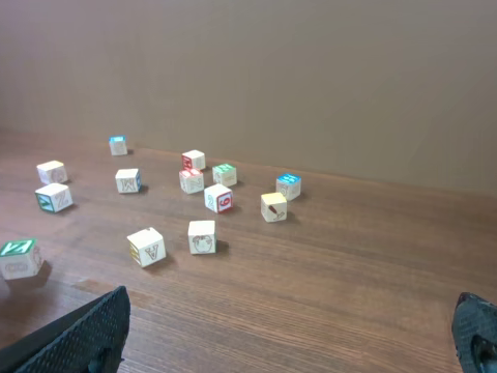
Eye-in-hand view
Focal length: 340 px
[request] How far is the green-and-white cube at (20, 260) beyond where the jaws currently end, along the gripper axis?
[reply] Approx. 21.3 cm
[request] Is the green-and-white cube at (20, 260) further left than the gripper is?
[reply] Yes
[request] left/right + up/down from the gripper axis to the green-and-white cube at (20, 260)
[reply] Left: 29.0 cm and down: 14.8 cm
